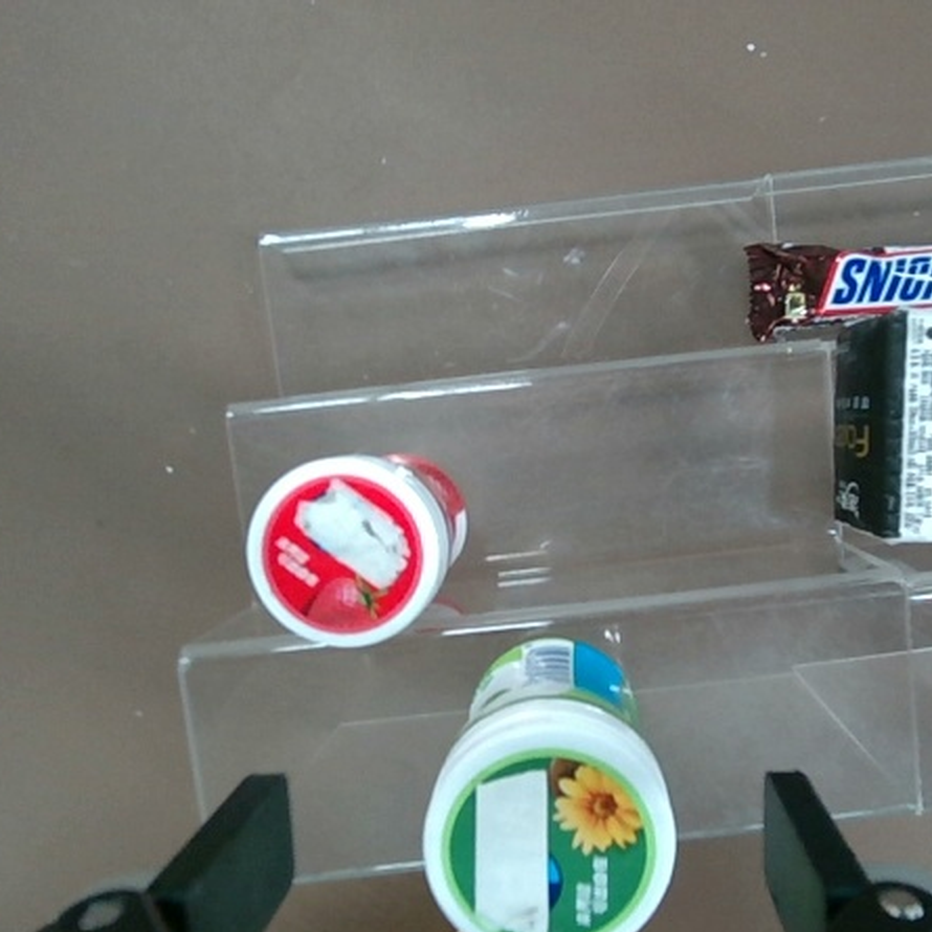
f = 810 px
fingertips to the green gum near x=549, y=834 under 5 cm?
yes

